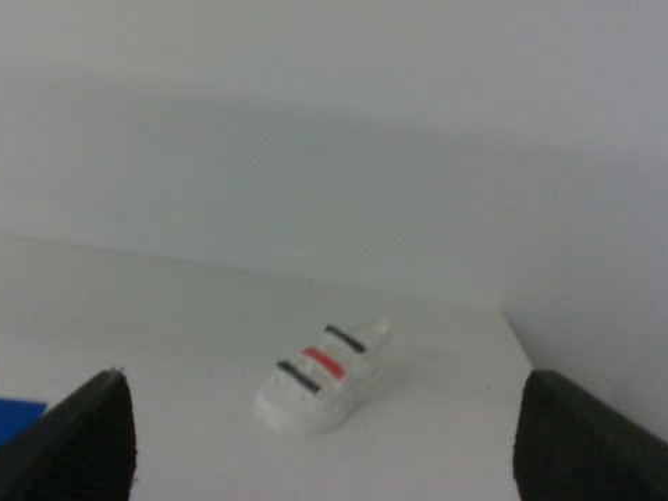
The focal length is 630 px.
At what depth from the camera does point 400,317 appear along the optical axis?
619mm

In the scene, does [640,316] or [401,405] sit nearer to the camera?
[401,405]

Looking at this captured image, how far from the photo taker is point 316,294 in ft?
2.073

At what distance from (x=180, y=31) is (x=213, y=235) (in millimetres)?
200

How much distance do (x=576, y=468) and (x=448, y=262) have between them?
569 millimetres

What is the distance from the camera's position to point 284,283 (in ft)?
2.112

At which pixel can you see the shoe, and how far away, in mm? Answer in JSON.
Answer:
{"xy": [323, 375], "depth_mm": 437}

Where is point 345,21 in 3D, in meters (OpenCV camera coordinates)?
(0.010, -0.204, 0.567)

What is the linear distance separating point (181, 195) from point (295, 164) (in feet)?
0.392

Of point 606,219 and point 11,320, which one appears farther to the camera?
point 606,219

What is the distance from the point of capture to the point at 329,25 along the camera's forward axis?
567 millimetres

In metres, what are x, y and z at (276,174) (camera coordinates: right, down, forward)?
(-0.057, -0.075, 0.620)

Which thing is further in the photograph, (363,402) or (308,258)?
(308,258)

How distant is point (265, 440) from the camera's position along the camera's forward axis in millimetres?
410

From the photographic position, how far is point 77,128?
0.594m

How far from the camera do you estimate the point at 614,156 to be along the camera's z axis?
62.7 cm

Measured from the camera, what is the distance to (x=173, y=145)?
0.603 metres

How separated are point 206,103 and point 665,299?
502mm
